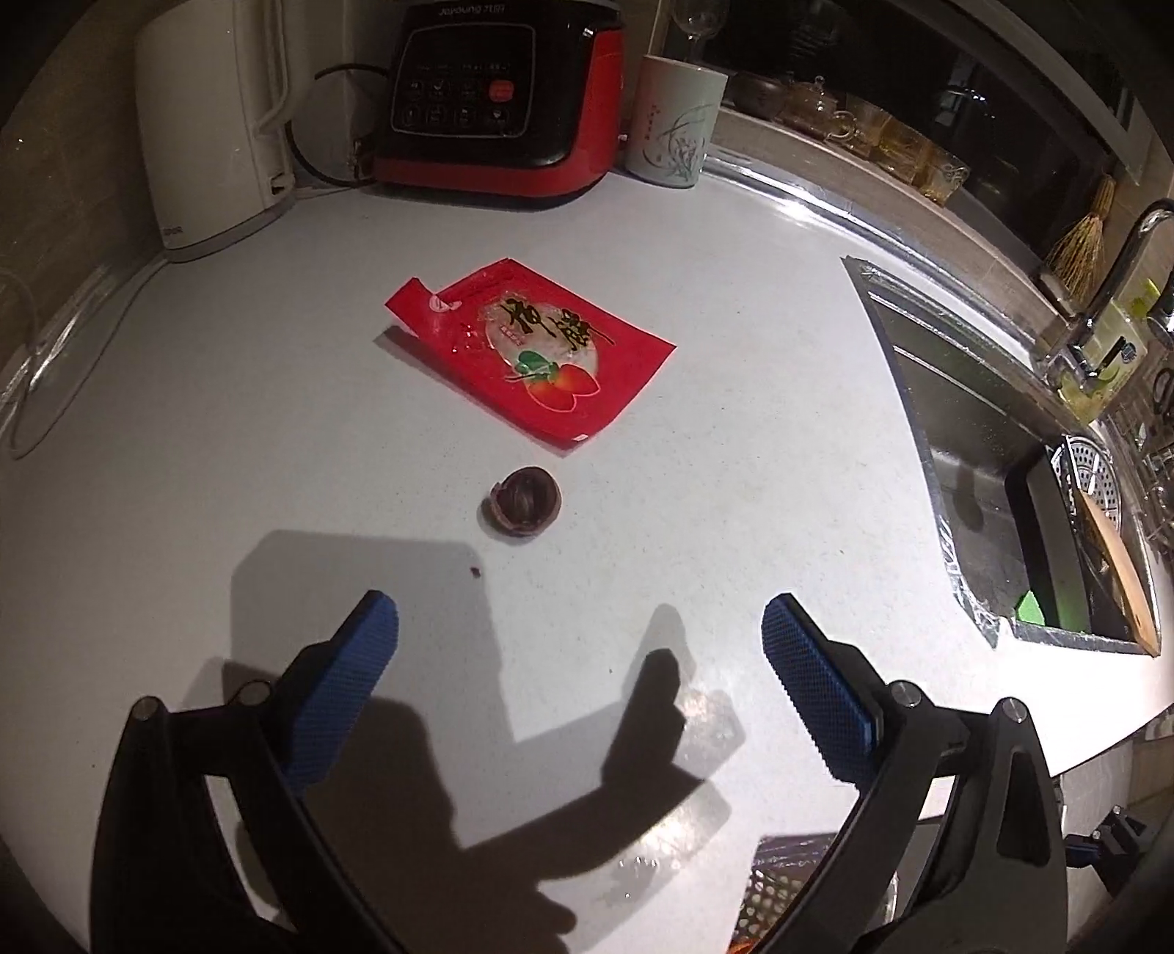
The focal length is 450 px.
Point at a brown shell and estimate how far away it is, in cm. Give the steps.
Position in the image: (523, 501)
Edge pixels: (502, 481), (547, 527)
Size in pixels = sqrt((547 - 502)**2 + (527 - 481)**2) = 64 px
Actual size ~ 2.3 cm
Depth = focal length * actual size / size in pixels = 450 * 2.3 / 64 = 16.2 cm
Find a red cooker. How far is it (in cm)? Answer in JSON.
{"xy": [500, 96], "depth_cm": 23.6}
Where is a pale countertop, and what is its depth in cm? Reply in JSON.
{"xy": [734, 368], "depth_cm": 23.0}
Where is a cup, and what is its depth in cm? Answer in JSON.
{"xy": [676, 122], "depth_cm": 31.8}
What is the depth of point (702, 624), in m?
0.15
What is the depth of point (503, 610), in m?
0.15
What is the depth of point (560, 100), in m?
0.24
